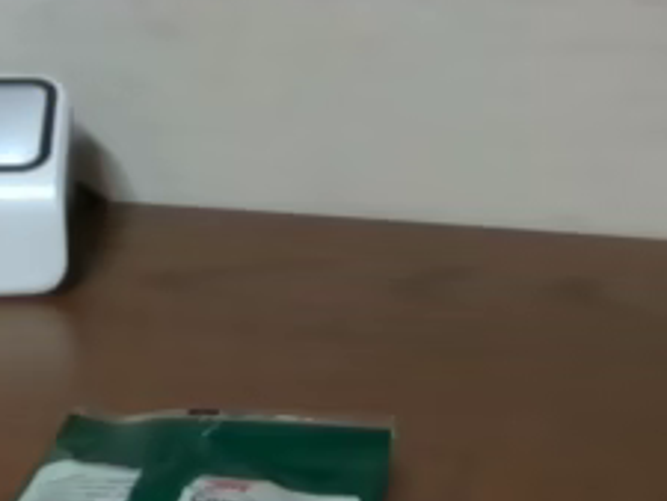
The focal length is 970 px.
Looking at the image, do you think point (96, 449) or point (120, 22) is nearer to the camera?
point (96, 449)

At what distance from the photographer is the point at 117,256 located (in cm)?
55.8

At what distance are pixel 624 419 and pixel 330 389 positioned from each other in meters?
0.13

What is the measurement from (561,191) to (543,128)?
4.2 cm

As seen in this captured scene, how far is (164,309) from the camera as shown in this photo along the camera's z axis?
50.5cm

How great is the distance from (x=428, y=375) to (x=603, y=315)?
0.12 metres

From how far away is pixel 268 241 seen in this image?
1.923 ft

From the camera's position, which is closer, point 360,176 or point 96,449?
point 96,449

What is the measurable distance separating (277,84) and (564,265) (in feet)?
0.67

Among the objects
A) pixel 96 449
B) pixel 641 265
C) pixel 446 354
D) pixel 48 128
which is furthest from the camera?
pixel 641 265

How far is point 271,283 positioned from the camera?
0.54 meters

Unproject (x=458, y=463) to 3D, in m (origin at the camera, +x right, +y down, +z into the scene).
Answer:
(0.052, 0.090, 0.399)

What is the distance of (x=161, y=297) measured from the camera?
515 mm

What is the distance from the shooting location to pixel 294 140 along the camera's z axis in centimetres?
61.1

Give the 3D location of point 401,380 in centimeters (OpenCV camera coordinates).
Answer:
(3.2, 6.2, 45.4)

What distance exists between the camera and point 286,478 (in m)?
0.34

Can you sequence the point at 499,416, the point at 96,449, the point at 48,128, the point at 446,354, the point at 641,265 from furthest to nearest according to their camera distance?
1. the point at 641,265
2. the point at 48,128
3. the point at 446,354
4. the point at 499,416
5. the point at 96,449

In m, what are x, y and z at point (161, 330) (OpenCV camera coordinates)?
(-0.088, 0.041, 0.485)

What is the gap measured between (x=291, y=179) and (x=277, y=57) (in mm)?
77

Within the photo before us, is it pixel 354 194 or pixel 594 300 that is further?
pixel 354 194

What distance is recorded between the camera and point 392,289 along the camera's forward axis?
541 mm

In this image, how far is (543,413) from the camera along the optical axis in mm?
435

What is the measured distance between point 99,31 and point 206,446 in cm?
32.7
